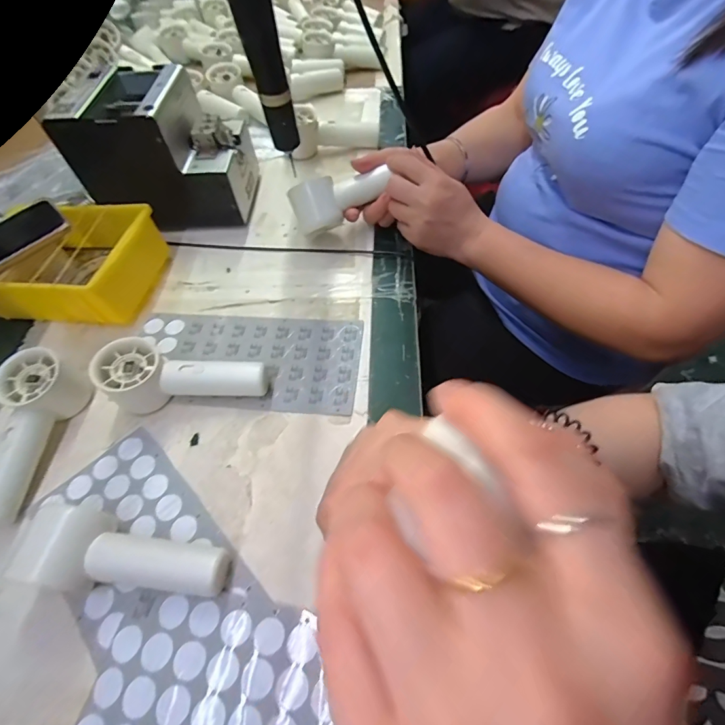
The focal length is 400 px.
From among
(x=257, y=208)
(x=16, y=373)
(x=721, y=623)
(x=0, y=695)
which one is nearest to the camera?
(x=721, y=623)

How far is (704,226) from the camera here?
312 millimetres

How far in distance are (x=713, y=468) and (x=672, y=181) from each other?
0.832ft

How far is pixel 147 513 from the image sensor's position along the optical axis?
0.339 m

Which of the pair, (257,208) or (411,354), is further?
(257,208)

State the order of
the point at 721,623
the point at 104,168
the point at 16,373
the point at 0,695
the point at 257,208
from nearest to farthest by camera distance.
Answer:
the point at 721,623, the point at 0,695, the point at 16,373, the point at 104,168, the point at 257,208

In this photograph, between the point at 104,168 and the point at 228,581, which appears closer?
the point at 228,581

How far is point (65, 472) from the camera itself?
36.5 centimetres

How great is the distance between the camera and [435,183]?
42.0cm

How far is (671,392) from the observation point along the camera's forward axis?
0.274 meters

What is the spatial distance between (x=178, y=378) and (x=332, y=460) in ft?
0.521

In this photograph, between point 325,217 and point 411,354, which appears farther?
point 325,217

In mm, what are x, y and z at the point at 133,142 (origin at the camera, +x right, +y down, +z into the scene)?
(-251, -241, 437)

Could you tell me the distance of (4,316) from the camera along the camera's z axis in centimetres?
47.4

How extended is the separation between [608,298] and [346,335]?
255 mm

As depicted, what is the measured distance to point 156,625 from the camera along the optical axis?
0.291 meters

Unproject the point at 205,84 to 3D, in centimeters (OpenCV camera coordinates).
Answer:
(-26.3, -46.6, 67.0)

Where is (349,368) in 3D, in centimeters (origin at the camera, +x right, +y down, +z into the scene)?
(-1.4, 0.6, 40.3)

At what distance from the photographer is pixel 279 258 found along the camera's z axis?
0.497 metres

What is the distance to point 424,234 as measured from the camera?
1.454 ft

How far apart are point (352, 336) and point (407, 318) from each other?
6.3 cm

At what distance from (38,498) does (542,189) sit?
1.952ft

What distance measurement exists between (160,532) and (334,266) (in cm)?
32.5
